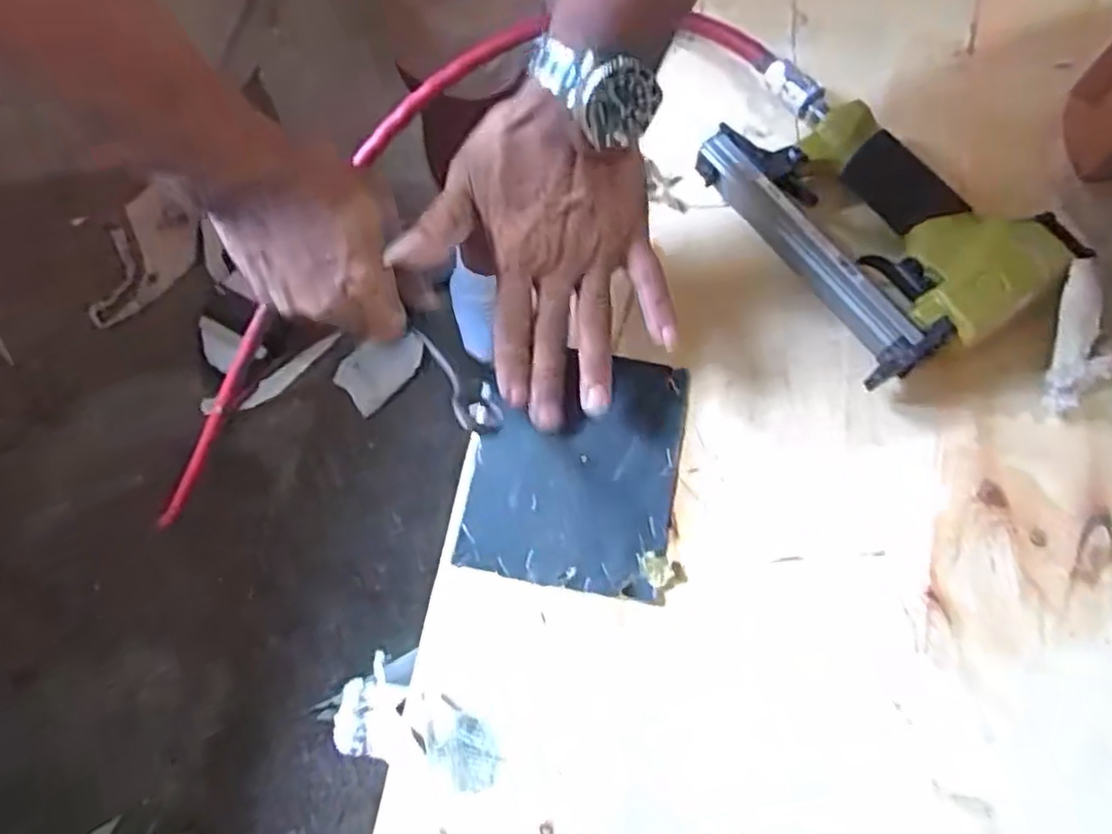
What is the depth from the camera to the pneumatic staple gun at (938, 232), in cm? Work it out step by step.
Opposite edges: (773, 62), (989, 335)
Real span parallel to the image plane ≈ 21.4 cm
Span in pixels = sqrt((989 - 773)^2 + (335 - 62)^2) = 348 px
Focal length ≈ 720 px
Distance from the camera = focal length * real span / span in pixels = 720 * 21.4 / 348 = 44.3 cm
